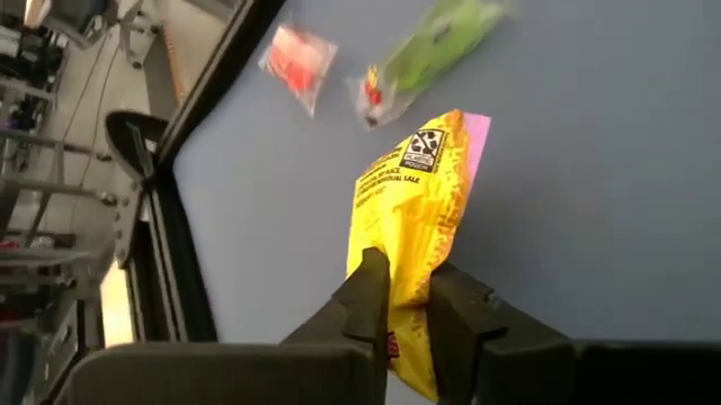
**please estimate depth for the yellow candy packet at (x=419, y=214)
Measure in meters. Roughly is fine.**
0.09 m.

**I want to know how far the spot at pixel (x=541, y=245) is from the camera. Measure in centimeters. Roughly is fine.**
12 cm.

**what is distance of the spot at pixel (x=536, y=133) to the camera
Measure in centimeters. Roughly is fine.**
12 cm.

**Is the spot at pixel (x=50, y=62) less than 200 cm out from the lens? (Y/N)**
N.

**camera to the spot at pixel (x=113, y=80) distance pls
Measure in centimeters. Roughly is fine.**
353 cm.

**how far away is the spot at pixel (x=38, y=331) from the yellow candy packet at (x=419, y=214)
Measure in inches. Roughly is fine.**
149 in.

